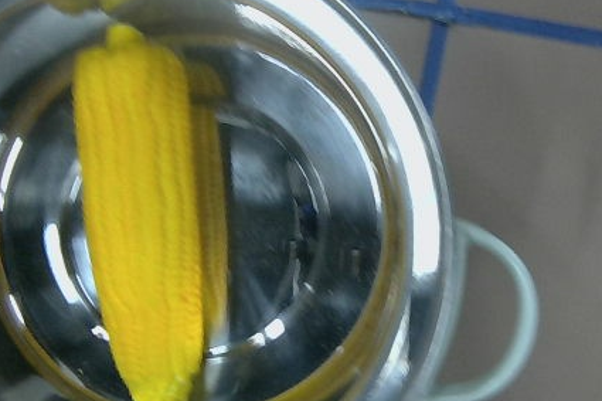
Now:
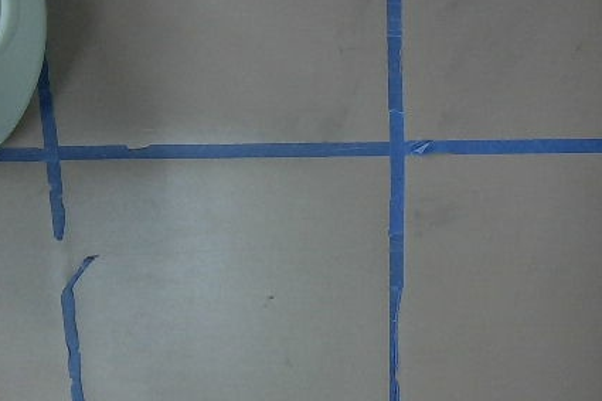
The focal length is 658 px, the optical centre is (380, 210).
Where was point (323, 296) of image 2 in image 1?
out of view
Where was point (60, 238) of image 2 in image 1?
out of view
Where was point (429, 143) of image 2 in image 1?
out of view
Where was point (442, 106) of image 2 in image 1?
out of view
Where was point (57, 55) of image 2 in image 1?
hidden
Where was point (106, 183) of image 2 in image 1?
out of view
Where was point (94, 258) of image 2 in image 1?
out of view
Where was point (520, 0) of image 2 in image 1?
out of view
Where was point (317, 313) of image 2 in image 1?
out of view
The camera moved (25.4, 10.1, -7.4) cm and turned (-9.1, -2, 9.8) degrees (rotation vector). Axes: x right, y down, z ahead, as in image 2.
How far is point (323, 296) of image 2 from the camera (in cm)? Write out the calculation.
Match in image 1: out of view, so can't triangulate
Depth by eye ≈ 48.4 cm
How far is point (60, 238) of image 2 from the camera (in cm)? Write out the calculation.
Match in image 1: out of view, so can't triangulate
Depth by eye ≈ 47.8 cm
